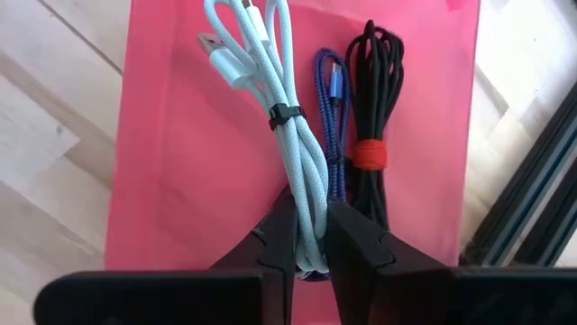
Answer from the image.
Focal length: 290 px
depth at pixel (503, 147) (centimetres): 27.6
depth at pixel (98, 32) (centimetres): 17.9
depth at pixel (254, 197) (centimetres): 20.8
